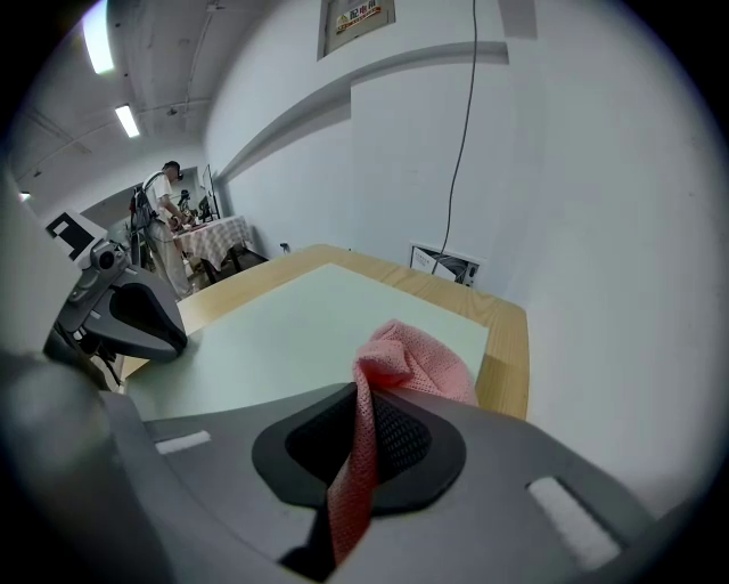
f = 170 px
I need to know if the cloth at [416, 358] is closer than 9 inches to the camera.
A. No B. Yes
B.

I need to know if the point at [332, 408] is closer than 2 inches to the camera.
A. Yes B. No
B.

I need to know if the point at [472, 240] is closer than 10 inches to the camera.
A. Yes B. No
B.

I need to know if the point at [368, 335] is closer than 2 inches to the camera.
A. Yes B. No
B.

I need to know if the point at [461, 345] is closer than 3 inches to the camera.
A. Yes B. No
B.

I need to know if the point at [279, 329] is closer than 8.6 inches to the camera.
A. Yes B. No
A.

